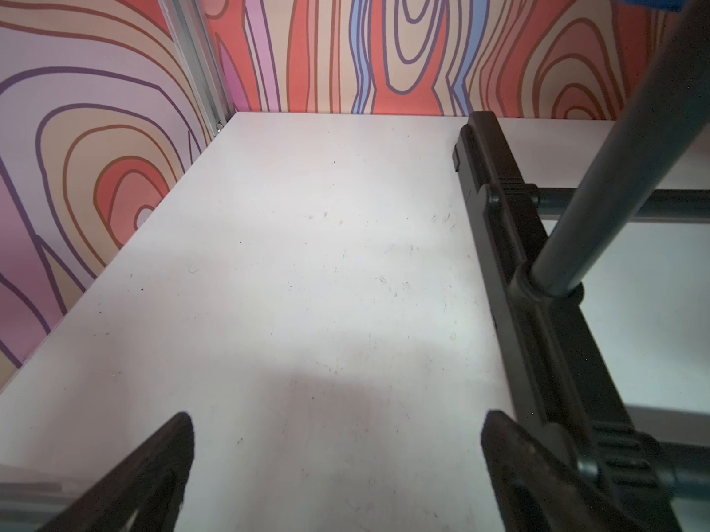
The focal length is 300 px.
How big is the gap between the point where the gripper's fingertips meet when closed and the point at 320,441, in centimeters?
7.6

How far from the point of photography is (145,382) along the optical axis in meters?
0.18

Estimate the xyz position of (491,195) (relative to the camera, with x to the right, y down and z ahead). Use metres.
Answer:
(0.098, -0.048, 0.222)

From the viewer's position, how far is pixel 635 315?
0.663ft

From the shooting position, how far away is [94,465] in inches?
5.97

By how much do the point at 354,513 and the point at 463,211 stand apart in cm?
21.9

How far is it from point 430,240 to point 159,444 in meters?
0.21

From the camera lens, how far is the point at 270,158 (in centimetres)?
33.1

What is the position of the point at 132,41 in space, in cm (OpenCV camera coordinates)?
(-23.1, -21.8, 29.2)

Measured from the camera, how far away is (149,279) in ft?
0.75

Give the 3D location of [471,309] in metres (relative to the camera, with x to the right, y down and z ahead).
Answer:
(0.078, 0.027, 0.206)

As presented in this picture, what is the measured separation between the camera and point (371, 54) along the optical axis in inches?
14.57

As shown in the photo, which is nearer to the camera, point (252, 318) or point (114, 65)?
point (252, 318)

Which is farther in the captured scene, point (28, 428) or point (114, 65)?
point (114, 65)

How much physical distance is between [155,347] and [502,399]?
0.22m

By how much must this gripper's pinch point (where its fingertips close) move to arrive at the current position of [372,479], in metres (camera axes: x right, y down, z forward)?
(0.014, 0.050, 0.053)

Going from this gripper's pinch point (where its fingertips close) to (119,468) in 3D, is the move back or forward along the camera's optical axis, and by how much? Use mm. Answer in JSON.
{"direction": "back", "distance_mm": 28}

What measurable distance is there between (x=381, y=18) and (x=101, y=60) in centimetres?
29.4

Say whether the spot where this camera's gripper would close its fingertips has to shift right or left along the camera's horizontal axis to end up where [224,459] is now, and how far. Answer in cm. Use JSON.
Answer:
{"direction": "left", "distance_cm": 6.3}

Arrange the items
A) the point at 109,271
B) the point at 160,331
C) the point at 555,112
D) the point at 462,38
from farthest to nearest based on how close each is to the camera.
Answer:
the point at 555,112 > the point at 462,38 > the point at 109,271 > the point at 160,331

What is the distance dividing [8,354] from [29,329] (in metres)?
0.02

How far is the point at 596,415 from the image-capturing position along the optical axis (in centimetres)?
13.3

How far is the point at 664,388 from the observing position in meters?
0.17

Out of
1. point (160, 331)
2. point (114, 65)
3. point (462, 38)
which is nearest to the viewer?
point (160, 331)

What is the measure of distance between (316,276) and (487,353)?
0.12 metres

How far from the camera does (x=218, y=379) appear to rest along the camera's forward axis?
180 mm
